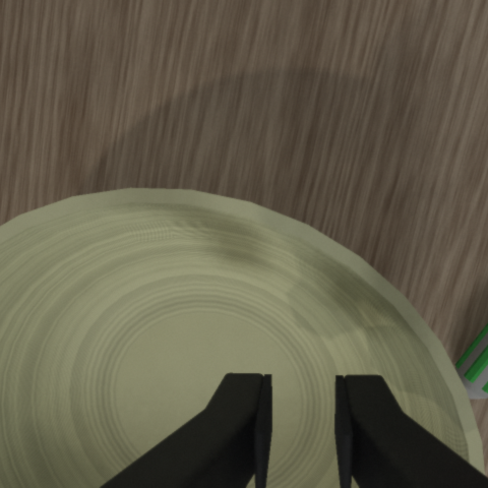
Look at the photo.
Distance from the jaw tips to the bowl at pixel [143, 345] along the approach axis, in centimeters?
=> 3.3 cm
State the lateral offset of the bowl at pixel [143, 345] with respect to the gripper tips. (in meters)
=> 0.048 m left
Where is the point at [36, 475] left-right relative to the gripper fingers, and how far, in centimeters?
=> 7.8 cm left
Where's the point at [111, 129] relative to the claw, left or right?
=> left
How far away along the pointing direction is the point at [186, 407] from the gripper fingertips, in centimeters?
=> 3.3 cm
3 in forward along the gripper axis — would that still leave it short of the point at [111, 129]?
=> nope
